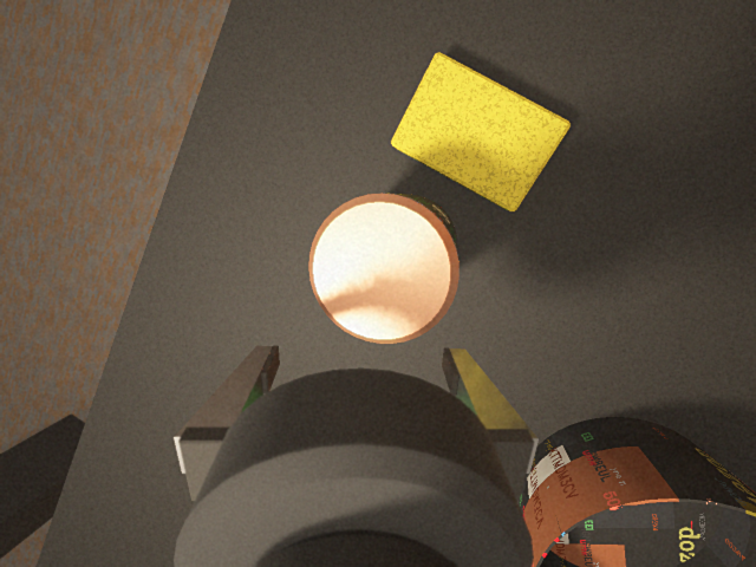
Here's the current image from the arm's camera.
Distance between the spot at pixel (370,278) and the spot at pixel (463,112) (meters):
0.128 meters
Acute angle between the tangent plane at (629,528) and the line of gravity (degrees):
90 deg
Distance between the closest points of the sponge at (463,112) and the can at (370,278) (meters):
0.019 meters
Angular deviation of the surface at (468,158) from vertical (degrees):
90 deg
